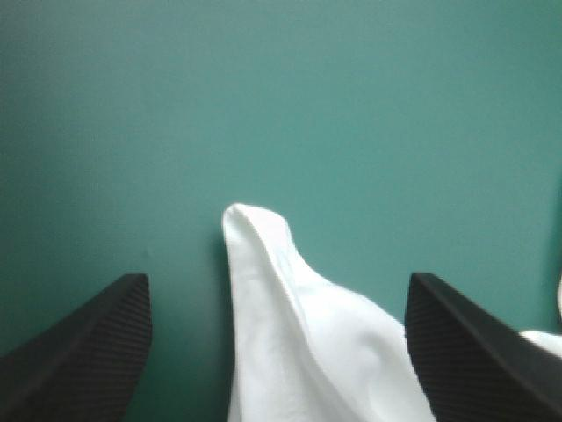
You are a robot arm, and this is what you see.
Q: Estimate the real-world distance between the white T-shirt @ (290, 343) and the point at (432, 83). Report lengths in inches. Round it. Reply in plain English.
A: The estimated distance from the point at (432, 83) to the white T-shirt @ (290, 343) is 6 inches.
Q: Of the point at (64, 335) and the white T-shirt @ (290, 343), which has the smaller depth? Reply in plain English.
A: Of the two, the point at (64, 335) and the white T-shirt @ (290, 343), the one nearest the camera is the point at (64, 335).
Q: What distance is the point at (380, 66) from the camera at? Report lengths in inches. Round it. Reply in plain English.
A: From where the picture was taken, the point at (380, 66) is about 8 inches away.
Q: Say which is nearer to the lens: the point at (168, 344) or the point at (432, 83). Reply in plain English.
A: Of the point at (168, 344) and the point at (432, 83), the lower depth value goes to the point at (168, 344).
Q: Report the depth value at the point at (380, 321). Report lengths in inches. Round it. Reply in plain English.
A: From the viewpoint of this photo, the point at (380, 321) is 7 inches away.
